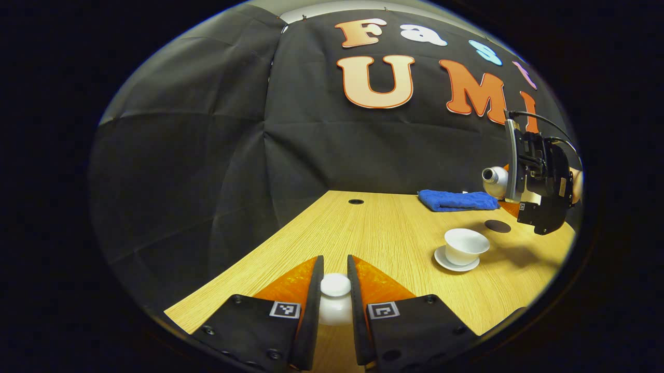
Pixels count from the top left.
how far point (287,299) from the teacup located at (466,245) Roughly 26.7 cm in a straight line.
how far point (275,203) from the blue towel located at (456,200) Roughly 76.3 cm in a straight line.
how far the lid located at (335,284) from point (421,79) Roughly 77.8 cm in a straight line.
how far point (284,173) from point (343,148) Roughly 28.1 cm in a straight line.
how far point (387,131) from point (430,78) Roughly 35.6 cm in a straight line.
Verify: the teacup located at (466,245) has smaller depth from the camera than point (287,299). No
